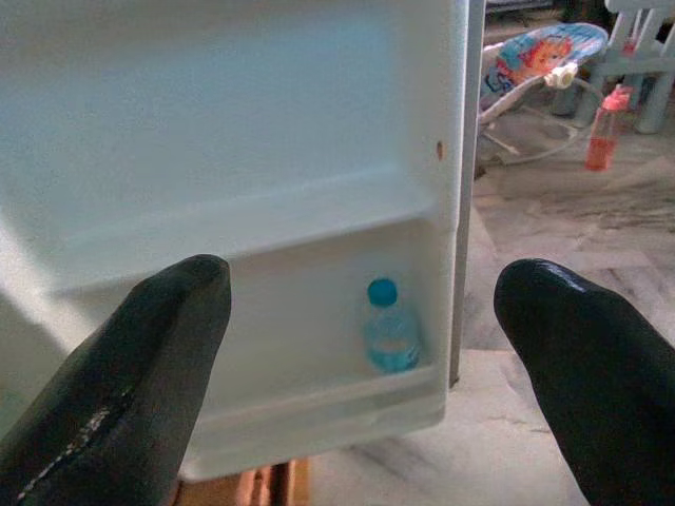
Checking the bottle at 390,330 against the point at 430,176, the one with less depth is the point at 430,176.
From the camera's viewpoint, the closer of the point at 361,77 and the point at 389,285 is the point at 361,77.
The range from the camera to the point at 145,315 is 6.9 cm.
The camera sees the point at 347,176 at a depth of 38.2 cm.
